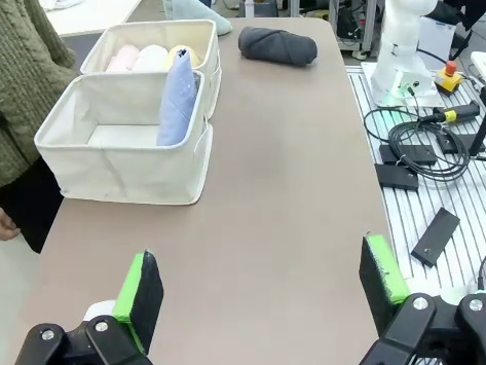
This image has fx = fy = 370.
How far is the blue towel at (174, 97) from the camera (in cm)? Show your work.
Physical span ≈ 5.8 cm
Opposite edges: (162, 95), (194, 102)
Span in pixels = sqrt((194 - 162)^2 + (102 - 95)^2) = 33 px
Distance = focal length * physical span / span in pixels = 370 * 5.8 / 33 = 65.0 cm
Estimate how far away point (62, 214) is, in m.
0.646
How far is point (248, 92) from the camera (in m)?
0.875
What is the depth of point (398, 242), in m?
0.714
